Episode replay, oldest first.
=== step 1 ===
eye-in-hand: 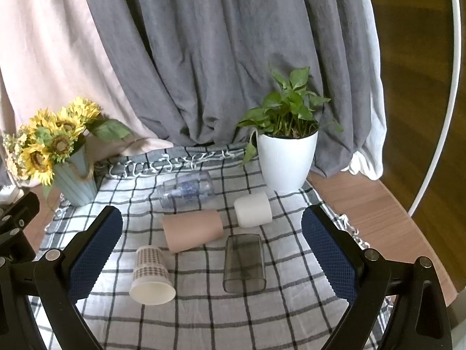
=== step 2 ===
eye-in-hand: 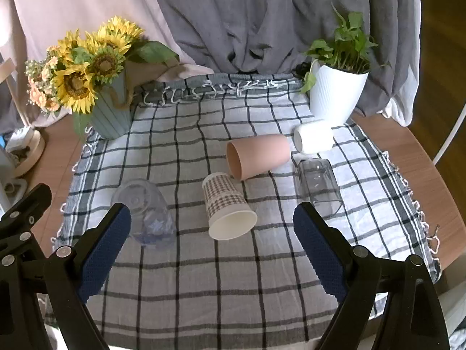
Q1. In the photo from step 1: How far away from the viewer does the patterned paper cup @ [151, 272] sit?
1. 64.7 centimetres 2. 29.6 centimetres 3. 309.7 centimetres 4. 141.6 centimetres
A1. 2

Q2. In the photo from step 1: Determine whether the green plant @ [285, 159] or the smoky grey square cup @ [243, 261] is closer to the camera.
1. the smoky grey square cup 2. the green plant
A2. 1

